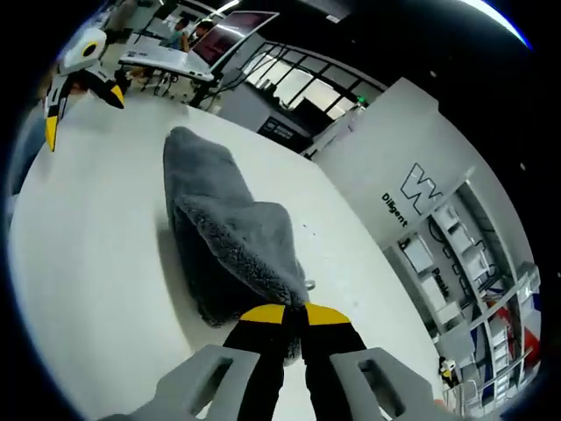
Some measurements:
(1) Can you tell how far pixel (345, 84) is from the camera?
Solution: 10.3 feet
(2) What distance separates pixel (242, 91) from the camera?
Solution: 7.2 feet
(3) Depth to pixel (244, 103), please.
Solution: 7.1 feet
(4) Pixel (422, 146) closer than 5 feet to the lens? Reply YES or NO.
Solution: NO
